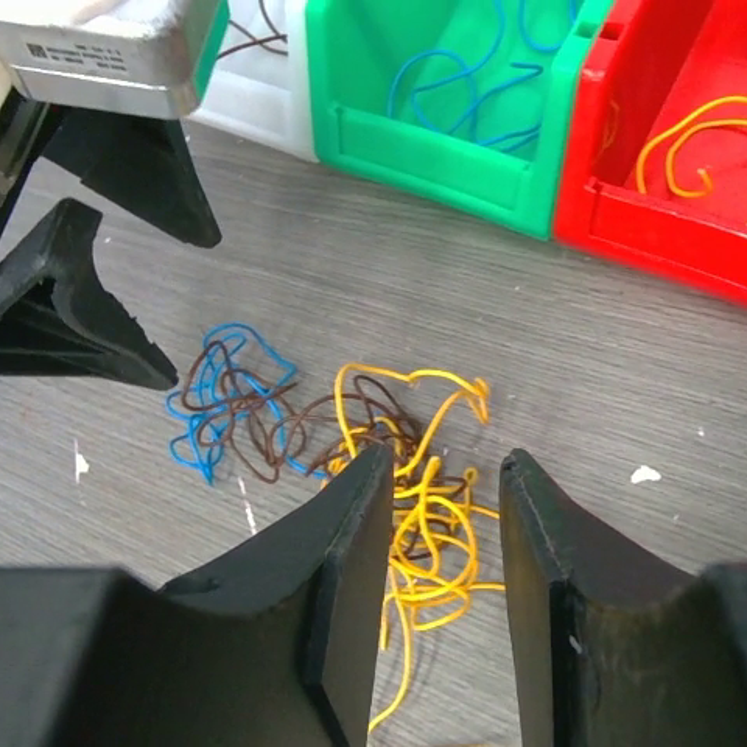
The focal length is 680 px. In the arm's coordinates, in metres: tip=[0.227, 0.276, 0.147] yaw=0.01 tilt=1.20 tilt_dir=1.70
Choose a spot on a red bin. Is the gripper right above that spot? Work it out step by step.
Red bin: at (685, 53)
Where the gripper would land: (548, 521)
Error right in the image ≈ 0.073 m
Error up in the image ≈ 0.197 m
Image right, in the arm's axes = (cos(yaw), sin(yaw)) = (cos(0.01), sin(0.01)) = (1.000, 0.010)
Image up, in the arm's axes = (-sin(yaw), cos(yaw)) = (-0.010, 1.000)
Move = error right * image right + error up * image up = 0.073 * (1.000, 0.010) + 0.197 * (-0.010, 1.000) = (0.071, 0.198) m
Goal = tip + move = (0.227, 0.276) + (0.071, 0.198) = (0.298, 0.474) m
Length of the move = sqrt(0.071^2 + 0.198^2) = 0.210 m
Lined up (within 0.02 m)? 0.210 >= 0.02, so no
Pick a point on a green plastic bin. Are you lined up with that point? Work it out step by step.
Green plastic bin: at (369, 35)
Where the gripper would land: (548, 521)
Error right in the image ≈ -0.059 m
Error up in the image ≈ 0.208 m
Image right, in the arm's axes = (cos(yaw), sin(yaw)) = (cos(0.01), sin(0.01)) = (1.000, 0.010)
Image up, in the arm's axes = (-sin(yaw), cos(yaw)) = (-0.010, 1.000)
Move = error right * image right + error up * image up = -0.059 * (1.000, 0.010) + 0.208 * (-0.010, 1.000) = (-0.061, 0.207) m
Goal = tip + move = (0.227, 0.276) + (-0.061, 0.207) = (0.166, 0.483) m
Length of the move = sqrt((-0.061)^2 + 0.207^2) = 0.216 m
Lined up (within 0.02 m)? 0.216 >= 0.02, so no
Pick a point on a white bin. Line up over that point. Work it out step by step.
White bin: at (256, 108)
Where the gripper would land: (548, 521)
Error right in the image ≈ -0.121 m
Error up in the image ≈ 0.191 m
Image right, in the arm's axes = (cos(yaw), sin(yaw)) = (cos(0.01), sin(0.01)) = (1.000, 0.010)
Image up, in the arm's axes = (-sin(yaw), cos(yaw)) = (-0.010, 1.000)
Move = error right * image right + error up * image up = -0.121 * (1.000, 0.010) + 0.191 * (-0.010, 1.000) = (-0.123, 0.190) m
Goal = tip + move = (0.227, 0.276) + (-0.123, 0.190) = (0.104, 0.466) m
Length of the move = sqrt((-0.123)^2 + 0.190^2) = 0.226 m
Lined up to begin with (within 0.02 m)? 0.226 >= 0.02, so no
